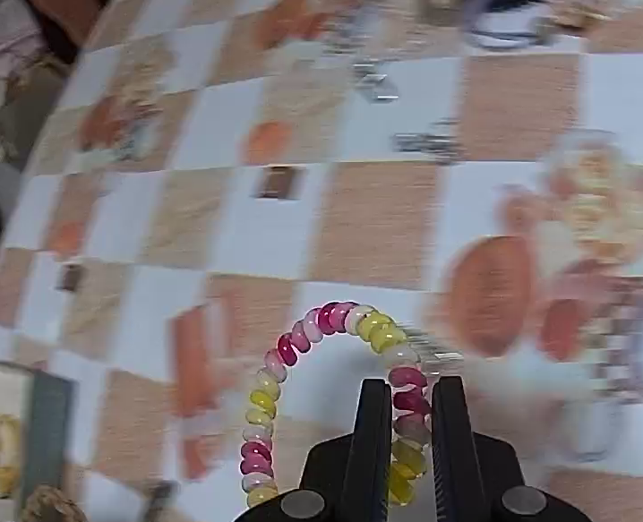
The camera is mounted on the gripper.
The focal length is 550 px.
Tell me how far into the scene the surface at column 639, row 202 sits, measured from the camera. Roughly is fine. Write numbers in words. Two hundred ten millimetres
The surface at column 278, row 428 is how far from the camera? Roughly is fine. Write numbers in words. Two hundred fifty-seven millimetres
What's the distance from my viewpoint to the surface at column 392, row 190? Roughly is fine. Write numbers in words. Two hundred seventy-two millimetres
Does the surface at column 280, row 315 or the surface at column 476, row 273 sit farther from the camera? The surface at column 280, row 315
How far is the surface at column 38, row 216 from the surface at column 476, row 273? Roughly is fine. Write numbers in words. Three hundred sixty-eight millimetres
